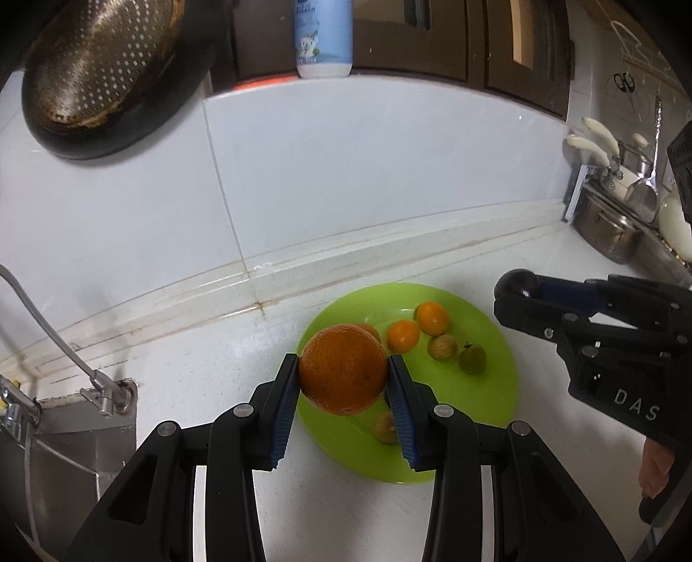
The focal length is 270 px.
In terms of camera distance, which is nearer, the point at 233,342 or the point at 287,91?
the point at 287,91

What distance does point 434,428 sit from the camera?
2.79 inches

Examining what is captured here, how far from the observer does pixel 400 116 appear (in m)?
0.236

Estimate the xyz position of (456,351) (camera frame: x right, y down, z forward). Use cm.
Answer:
(11.0, 5.7, 23.6)

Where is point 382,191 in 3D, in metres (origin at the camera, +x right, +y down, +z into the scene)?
(0.047, -0.119, 0.294)

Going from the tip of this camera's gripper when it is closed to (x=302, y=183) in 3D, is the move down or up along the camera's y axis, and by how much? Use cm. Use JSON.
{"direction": "up", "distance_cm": 14.7}

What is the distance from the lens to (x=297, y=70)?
198 mm

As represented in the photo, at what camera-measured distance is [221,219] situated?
244mm

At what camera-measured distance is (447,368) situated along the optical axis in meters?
0.237

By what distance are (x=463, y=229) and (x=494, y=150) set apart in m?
0.136

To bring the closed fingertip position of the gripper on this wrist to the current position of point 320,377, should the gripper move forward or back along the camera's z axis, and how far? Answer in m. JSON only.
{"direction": "back", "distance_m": 0.034}

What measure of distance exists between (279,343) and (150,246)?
0.584ft

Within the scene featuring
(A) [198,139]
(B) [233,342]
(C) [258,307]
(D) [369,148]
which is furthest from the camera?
(C) [258,307]

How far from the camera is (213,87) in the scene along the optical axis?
0.635 ft

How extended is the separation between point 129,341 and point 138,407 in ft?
0.327

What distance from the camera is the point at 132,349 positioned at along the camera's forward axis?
0.266 m

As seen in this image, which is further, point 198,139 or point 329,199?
point 329,199

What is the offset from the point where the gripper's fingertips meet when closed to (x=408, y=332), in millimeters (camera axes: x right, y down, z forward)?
(62, 2, 112)

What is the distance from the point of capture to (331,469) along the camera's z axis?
0.590 ft

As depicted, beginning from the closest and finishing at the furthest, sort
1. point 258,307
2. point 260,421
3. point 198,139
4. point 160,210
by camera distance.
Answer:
point 260,421 → point 198,139 → point 160,210 → point 258,307

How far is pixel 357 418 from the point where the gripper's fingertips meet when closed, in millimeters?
103

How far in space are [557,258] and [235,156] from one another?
52.4cm

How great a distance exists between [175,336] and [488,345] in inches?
14.30

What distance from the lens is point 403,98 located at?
22.2 centimetres

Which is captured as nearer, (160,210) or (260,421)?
(260,421)

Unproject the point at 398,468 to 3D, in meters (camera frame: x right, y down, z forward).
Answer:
(0.042, 0.132, 0.165)

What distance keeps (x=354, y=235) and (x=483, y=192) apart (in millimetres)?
226
